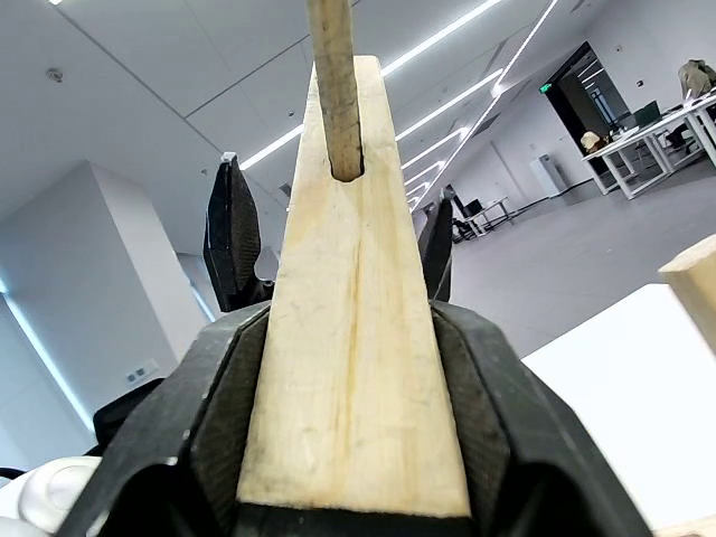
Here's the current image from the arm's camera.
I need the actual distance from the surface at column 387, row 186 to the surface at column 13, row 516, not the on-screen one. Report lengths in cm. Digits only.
31.0
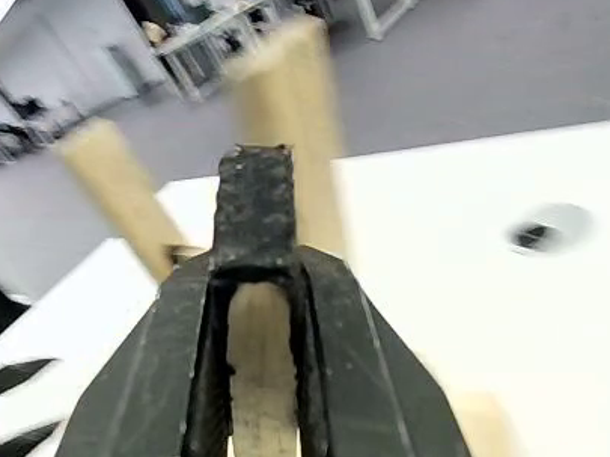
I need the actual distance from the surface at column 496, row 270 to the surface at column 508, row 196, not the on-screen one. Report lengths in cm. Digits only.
8.7
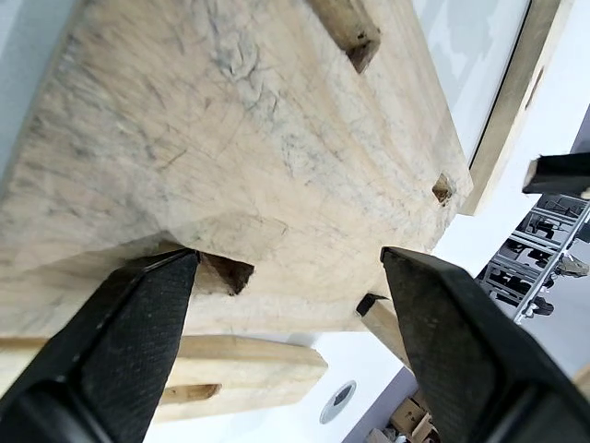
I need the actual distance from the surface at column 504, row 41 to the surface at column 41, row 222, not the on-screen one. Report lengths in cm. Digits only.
30.3
